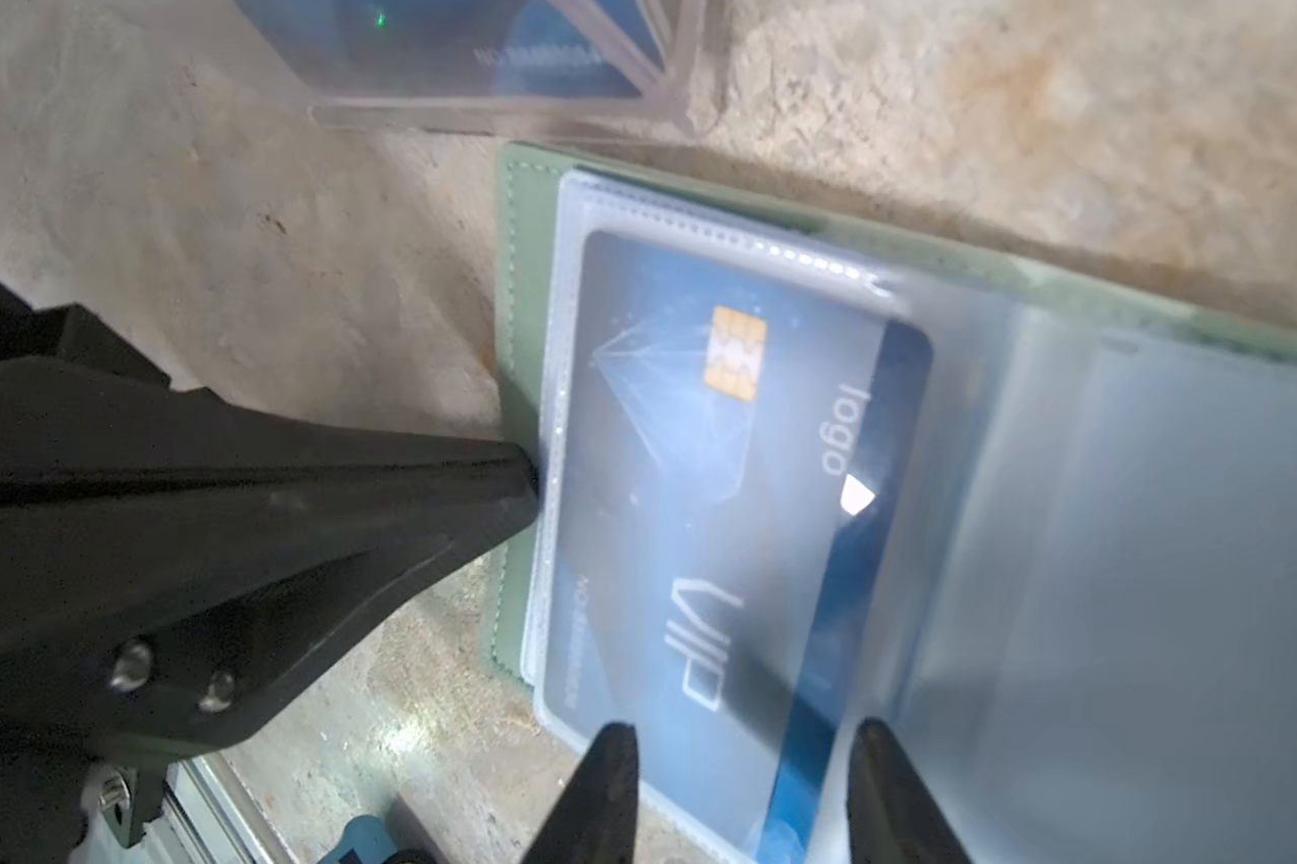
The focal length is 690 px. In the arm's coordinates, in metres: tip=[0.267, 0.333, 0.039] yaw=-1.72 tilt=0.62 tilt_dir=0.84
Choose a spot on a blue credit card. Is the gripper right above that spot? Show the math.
Blue credit card: at (741, 392)
Spot straight below the gripper: (757, 723)
Offset right in the picture ≈ -0.001 m
Offset up in the picture ≈ 0.046 m
Picture right, in the arm's axes = (cos(yaw), sin(yaw)) = (cos(-1.72), sin(-1.72)) = (-0.149, -0.989)
Picture up, in the arm's axes = (-sin(yaw), cos(yaw)) = (0.989, -0.149)
Move = offset right × picture right + offset up × picture up = -0.001 × (-0.149, -0.989) + 0.046 × (0.989, -0.149) = (0.046, -0.006) m
Target = tip + move = (0.267, 0.333) + (0.046, -0.006) = (0.313, 0.327) m
Length of the move = √(0.046² + (-0.006)²) = 0.046 m
Lined up (within 0.02 m)? 0.046 ≥ 0.02, so no
